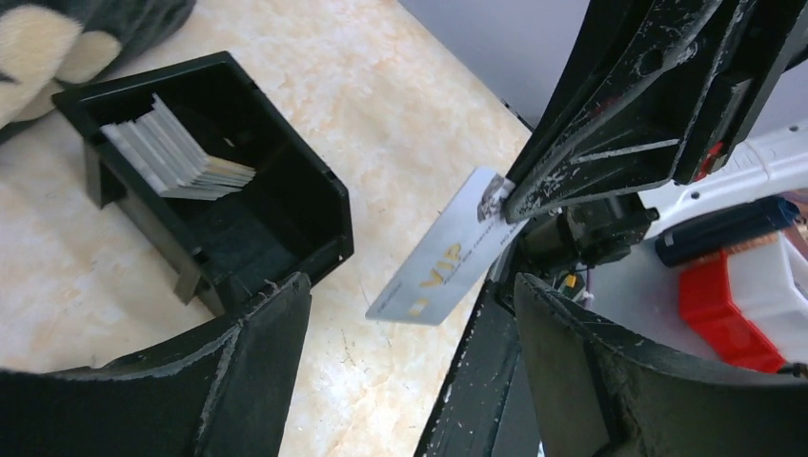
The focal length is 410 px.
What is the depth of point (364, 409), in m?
0.332
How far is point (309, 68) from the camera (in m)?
0.458
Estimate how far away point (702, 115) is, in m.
0.163
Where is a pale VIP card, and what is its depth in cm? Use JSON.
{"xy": [470, 235], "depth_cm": 18.2}
